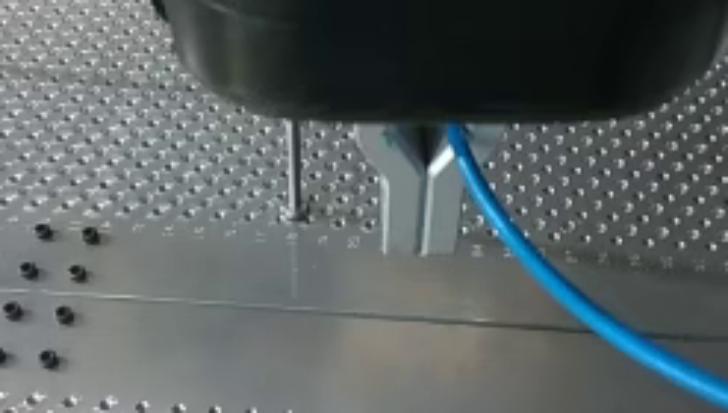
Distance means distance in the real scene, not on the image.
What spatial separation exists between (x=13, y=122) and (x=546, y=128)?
0.383 m

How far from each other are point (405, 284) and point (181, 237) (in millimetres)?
146

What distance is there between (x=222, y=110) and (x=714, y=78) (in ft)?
1.241

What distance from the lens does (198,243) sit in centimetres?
57.2

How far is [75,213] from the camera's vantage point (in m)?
0.583

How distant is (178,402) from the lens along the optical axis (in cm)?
49.9

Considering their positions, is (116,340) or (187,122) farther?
(187,122)

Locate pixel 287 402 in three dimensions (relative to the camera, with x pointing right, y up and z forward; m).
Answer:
(-0.043, -0.109, 0.502)

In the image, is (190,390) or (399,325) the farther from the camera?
(399,325)

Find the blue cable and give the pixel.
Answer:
(602, 320)

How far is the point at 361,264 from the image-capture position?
0.566 meters

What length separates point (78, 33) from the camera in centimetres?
70.0

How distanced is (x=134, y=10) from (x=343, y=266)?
0.306 m

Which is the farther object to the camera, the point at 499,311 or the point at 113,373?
the point at 499,311

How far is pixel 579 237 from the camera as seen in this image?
1.926 ft

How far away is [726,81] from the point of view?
69.5 cm

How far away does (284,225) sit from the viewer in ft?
1.912

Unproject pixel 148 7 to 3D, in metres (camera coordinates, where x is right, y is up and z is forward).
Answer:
(-0.175, 0.162, 0.724)
